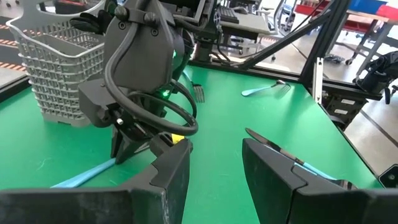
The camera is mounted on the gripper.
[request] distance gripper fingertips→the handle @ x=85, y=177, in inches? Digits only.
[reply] 10.0
